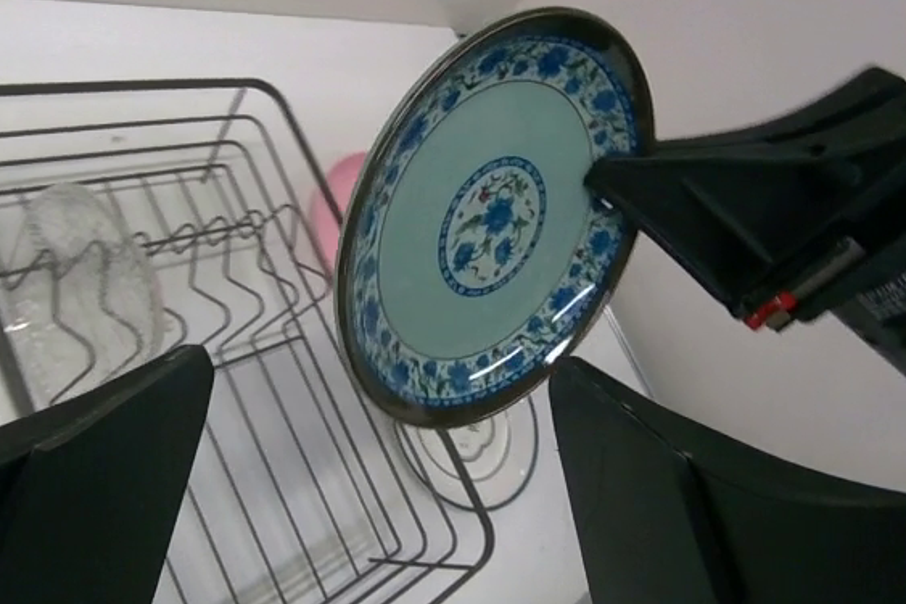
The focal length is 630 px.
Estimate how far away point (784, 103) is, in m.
0.700
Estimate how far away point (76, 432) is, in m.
0.092
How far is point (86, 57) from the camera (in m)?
0.549
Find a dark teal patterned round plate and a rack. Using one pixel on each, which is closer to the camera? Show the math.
Dark teal patterned round plate: at (483, 260), depth ≈ 23.0 cm
Rack: at (311, 541), depth ≈ 48.9 cm
Comparison: 23.0 < 48.9
Answer: dark teal patterned round plate
